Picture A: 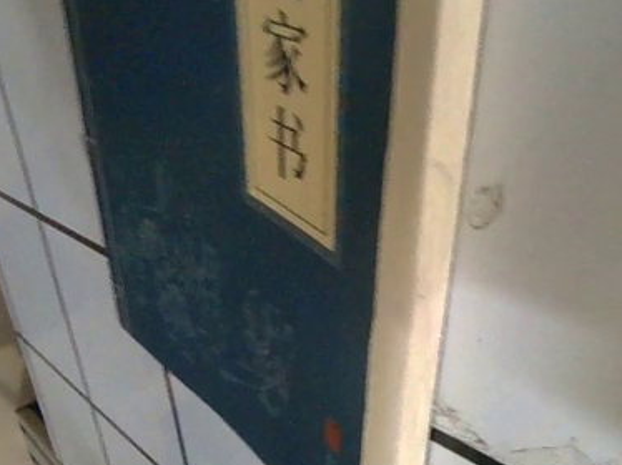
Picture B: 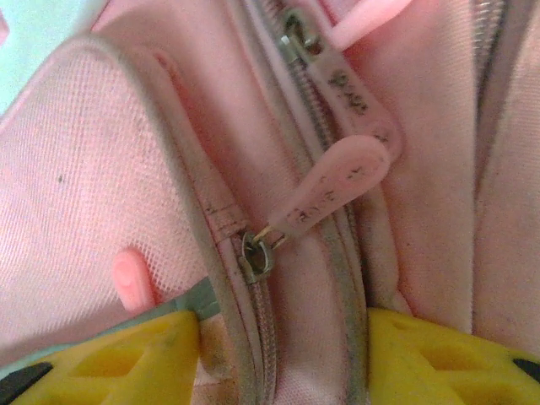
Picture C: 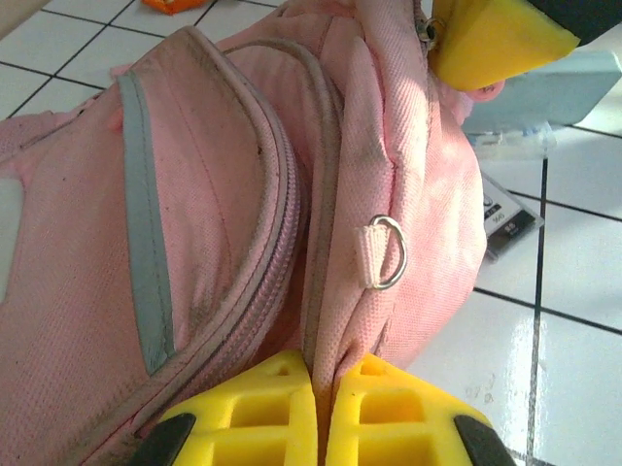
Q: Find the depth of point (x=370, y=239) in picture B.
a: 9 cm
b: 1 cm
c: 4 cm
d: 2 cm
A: a
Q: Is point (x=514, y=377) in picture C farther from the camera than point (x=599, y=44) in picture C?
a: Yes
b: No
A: b
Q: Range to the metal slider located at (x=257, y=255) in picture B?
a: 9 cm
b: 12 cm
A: a
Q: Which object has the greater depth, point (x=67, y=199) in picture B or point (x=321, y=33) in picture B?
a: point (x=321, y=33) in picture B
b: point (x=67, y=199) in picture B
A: b
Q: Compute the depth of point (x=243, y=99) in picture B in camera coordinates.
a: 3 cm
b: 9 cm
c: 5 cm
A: b
